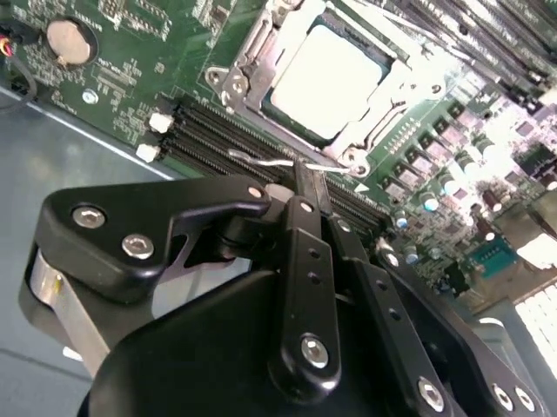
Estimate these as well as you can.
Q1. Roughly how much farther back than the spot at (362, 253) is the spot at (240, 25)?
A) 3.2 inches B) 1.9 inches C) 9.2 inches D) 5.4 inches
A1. B

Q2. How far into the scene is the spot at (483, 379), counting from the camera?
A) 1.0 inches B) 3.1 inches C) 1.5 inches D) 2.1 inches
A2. B

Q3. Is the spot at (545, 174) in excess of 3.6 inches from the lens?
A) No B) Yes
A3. B

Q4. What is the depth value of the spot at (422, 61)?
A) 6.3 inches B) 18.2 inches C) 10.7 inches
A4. A

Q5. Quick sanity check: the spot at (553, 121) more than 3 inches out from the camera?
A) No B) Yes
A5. B

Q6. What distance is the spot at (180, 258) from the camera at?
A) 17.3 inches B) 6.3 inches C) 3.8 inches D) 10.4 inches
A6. C

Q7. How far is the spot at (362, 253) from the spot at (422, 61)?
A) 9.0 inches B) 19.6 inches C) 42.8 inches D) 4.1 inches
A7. D

